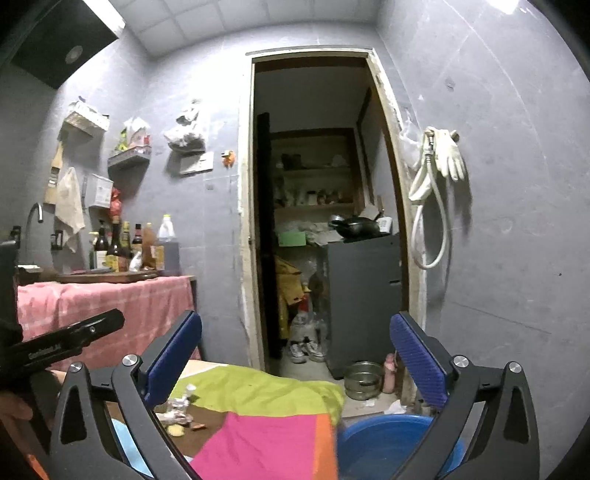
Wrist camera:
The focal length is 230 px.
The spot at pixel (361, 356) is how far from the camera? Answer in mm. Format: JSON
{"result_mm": 1187}
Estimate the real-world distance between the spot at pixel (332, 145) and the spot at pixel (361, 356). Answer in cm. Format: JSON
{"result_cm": 198.1}
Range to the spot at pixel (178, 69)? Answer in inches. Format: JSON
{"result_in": 38.4}
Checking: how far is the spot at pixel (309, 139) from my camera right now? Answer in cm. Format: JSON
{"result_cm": 222.2}
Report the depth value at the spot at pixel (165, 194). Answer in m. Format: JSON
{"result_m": 0.927}
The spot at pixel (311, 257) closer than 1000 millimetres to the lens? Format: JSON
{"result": false}
